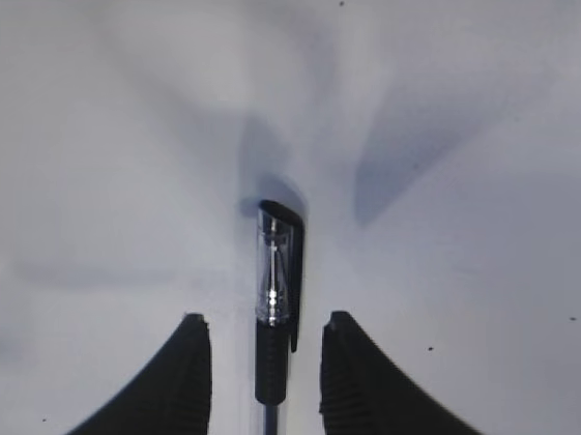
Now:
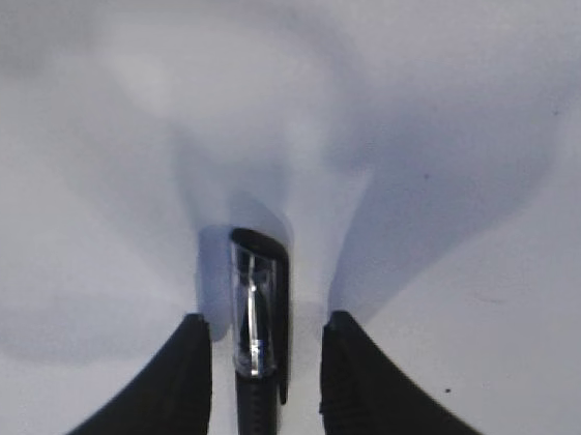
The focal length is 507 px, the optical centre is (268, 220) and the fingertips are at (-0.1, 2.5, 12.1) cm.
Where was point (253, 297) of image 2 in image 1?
[274, 255]
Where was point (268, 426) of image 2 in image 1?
[281, 367]
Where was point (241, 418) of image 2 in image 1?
[258, 359]
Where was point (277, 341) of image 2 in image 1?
[291, 294]
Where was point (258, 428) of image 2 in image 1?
[272, 367]
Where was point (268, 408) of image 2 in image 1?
[281, 351]
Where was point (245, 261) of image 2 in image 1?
[269, 225]
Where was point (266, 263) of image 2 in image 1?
[286, 228]
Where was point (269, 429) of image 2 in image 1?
[281, 370]
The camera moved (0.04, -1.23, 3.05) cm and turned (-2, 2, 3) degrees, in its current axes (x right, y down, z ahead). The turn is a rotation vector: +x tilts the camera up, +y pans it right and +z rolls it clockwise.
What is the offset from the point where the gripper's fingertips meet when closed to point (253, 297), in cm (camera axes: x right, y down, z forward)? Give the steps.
Same point in image 1: (274, 255)
Lens distortion: small
Without the rotation = (274, 255) rotated by (2, -2, -3) degrees = (258, 237)
Shift in y = 237 - 297 = -60 px
Pixels from centre = 237 - 220 = 17 px
Depth = (focal length * move down - pixels from centre * move ahead) / shift = (507 * (-1.23) - 17 * 3.05) / (-60) = (-623.61 - 51.85) / (-60) = -675.46 / (-60) = 11.3 cm
Right of the camera = (x - centre x) * depth / focal length = (253 - 268) * 11.3 / 507 = -0.3 cm
Down from the camera = (y - centre y) * depth / focal length = (297 - 220) * 11.3 / 507 = 1.7 cm
Offset = (right, down, depth) - fingertips = (-0.3, 1.7, 11.3) - (-0.1, 2.5, 12.1) = (-0.2, -0.8, -0.8) cm
Would the fingertips close on that exact spot? maybe
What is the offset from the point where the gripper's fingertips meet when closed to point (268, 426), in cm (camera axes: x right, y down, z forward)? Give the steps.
Same point in image 1: (281, 367)
Lens distortion: small
Without the rotation = (281, 367) rotated by (2, -2, -3) degrees = (270, 348)
Shift in y = 348 - 426 = -78 px
Pixels from centre = 348 - 220 = 128 px
Depth = (focal length * move down - pixels from centre * move ahead) / shift = (507 * (-1.23) - 128 * 3.05) / (-78) = (-623.61 - 390.4) / (-78) = -1014.01 / (-78) = 13.0 cm
Right of the camera = (x - centre x) * depth / focal length = (268 - 268) * 13.0 / 507 = 0.0 cm
Down from the camera = (y - centre y) * depth / focal length = (426 - 220) * 13.0 / 507 = 5.3 cm
Offset = (right, down, depth) - fingertips = (0.0, 5.3, 13.0) - (-0.1, 2.5, 12.1) = (0.1, 2.8, 0.9) cm
Would the fingertips close on that exact spot? no
